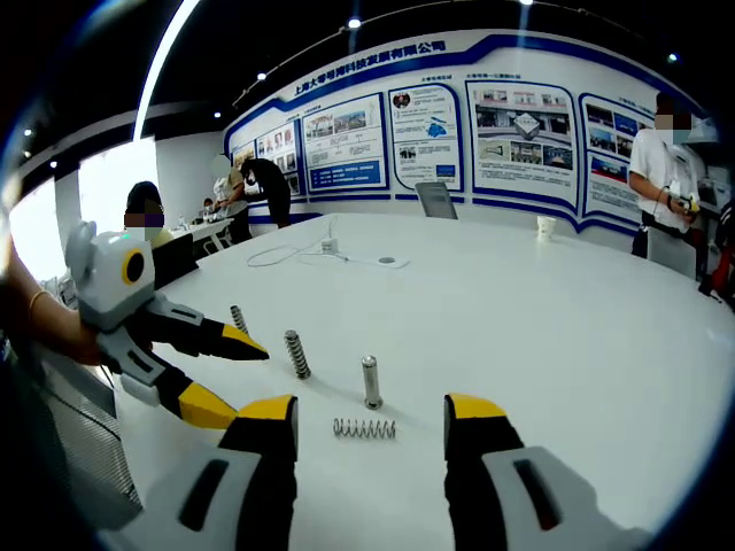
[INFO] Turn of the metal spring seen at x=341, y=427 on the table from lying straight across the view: 5 deg
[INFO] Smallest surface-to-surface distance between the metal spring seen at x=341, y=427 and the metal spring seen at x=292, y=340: 66 millimetres
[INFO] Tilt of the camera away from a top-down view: 67 deg
